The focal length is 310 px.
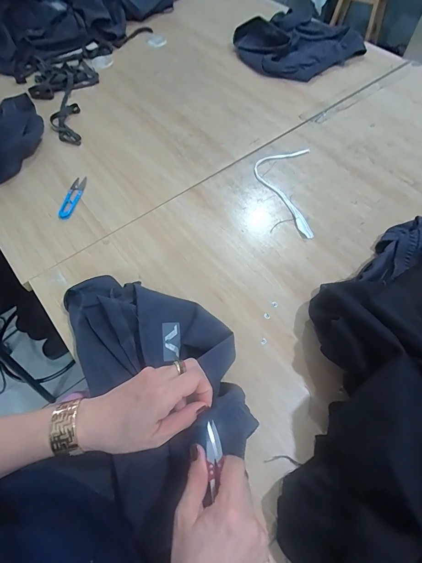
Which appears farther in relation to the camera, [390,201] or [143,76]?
[143,76]

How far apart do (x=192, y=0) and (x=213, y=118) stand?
628 mm

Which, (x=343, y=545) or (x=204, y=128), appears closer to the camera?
(x=343, y=545)

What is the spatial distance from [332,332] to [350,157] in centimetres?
48.2

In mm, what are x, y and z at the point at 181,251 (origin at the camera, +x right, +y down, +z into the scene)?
(-56, -56, 588)

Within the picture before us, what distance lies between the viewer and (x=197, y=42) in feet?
3.190

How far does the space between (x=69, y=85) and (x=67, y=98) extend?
0.160ft

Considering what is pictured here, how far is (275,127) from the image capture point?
0.763 metres

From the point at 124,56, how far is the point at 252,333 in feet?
2.999

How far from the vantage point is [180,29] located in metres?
1.012

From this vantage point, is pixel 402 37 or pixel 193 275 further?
pixel 402 37

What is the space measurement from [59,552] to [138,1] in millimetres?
1373

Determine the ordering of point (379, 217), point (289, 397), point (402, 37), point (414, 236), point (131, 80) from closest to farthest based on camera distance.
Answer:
point (289, 397), point (414, 236), point (379, 217), point (131, 80), point (402, 37)

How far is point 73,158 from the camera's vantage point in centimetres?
71.4

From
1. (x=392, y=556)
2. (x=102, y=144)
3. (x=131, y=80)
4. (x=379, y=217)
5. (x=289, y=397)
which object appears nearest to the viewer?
(x=392, y=556)

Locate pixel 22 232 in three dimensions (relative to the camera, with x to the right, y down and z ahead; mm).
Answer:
(-372, -96, 615)

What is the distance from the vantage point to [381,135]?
75.3 centimetres

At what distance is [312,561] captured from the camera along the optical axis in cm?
32.3

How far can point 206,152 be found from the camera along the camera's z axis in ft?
2.428

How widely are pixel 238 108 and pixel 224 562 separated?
34.65 inches

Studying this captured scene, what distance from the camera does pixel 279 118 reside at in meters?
0.779

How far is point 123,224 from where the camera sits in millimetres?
624

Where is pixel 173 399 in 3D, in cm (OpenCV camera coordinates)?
(-3.6, 11.2, 29.6)
